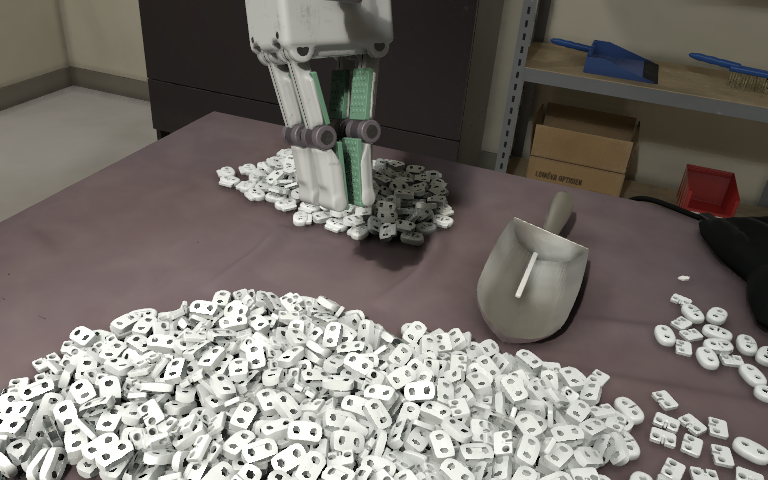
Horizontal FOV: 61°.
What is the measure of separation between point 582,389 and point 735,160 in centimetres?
212.5

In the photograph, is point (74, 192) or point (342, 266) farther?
point (74, 192)

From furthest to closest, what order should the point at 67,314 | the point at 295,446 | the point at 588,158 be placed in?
the point at 588,158, the point at 67,314, the point at 295,446

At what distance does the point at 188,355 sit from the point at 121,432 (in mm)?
62

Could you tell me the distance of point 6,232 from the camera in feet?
1.910

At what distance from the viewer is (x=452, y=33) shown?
1957 millimetres

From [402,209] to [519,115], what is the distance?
1897 mm

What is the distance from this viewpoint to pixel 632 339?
51.2 centimetres

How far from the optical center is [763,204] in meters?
2.264

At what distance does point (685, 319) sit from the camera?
53.5 cm

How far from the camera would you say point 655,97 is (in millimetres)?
1896

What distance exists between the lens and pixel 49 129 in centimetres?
266.5

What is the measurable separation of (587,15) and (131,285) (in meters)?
2.053

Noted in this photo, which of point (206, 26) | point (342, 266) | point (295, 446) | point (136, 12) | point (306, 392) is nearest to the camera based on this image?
point (295, 446)

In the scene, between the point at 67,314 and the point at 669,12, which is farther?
the point at 669,12

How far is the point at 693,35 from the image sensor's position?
2.119 m

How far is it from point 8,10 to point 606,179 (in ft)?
8.130

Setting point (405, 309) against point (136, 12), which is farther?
point (136, 12)

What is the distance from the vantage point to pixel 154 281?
0.535m

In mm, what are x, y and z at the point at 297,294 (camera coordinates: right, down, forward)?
(-67, 42, 511)

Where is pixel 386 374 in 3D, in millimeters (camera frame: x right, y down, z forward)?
(2, 88, 428)

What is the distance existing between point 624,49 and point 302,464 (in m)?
2.098

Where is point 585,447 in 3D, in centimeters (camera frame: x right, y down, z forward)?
(11.9, 12.3, 38.9)
